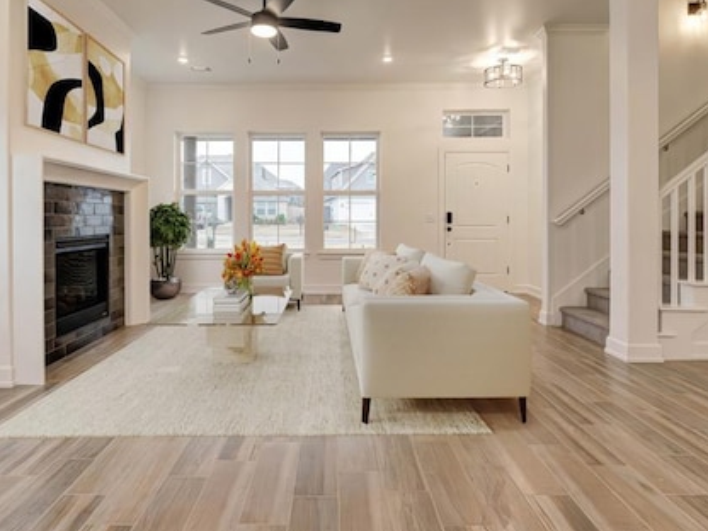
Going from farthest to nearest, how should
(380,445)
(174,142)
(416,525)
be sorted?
(174,142) > (380,445) > (416,525)

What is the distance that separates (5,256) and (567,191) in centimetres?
510

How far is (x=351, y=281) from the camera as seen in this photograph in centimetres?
602

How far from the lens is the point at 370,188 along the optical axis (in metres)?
8.03

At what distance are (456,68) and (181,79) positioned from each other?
12.2 ft

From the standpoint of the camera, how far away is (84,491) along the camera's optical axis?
6.40 feet

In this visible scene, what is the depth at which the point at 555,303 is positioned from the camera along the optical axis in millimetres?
5750

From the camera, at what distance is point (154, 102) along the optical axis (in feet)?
25.2

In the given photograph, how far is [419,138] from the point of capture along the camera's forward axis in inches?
310

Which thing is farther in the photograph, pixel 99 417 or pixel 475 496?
pixel 99 417

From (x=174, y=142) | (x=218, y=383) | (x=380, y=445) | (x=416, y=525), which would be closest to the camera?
(x=416, y=525)

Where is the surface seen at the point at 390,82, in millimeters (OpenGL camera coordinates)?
(494, 2560, -7672)

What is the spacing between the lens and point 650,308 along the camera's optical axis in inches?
165

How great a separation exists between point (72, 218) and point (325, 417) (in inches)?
104

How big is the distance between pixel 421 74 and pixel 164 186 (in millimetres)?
3955

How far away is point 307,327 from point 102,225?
2.09m

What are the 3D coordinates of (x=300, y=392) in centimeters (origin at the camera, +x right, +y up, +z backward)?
(-33, -76, -320)

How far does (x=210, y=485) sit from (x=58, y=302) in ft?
8.44

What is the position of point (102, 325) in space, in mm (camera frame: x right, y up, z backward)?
(-2270, -546, -4735)

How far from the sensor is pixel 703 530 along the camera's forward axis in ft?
5.89

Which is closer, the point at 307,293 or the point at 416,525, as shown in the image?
the point at 416,525

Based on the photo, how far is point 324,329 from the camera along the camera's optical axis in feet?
16.9

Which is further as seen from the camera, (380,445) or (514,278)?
(514,278)
